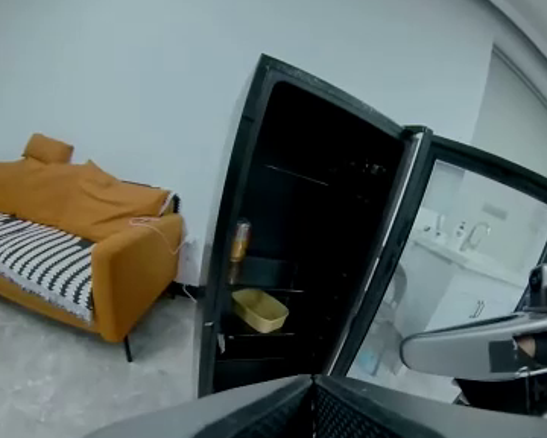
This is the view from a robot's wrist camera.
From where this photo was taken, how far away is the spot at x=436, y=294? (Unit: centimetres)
41.0 cm
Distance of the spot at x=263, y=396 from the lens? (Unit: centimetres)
7.4 cm
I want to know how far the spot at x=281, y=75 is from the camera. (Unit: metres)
0.358 m
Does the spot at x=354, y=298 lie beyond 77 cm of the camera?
no
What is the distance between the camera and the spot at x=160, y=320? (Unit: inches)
43.4 in
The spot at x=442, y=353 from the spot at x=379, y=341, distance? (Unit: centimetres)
47.0 cm
